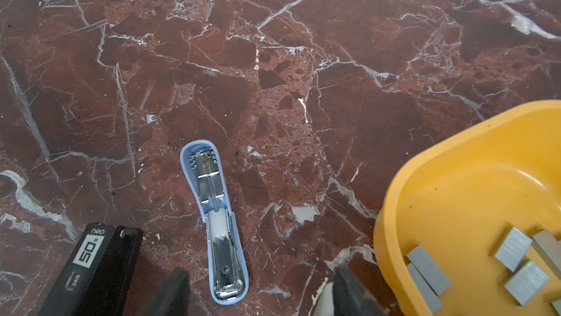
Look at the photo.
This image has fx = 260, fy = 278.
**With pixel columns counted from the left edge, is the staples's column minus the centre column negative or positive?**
positive

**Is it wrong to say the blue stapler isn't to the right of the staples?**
no

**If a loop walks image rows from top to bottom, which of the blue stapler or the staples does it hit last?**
the staples

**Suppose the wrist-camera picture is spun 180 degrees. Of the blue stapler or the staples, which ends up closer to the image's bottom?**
the blue stapler

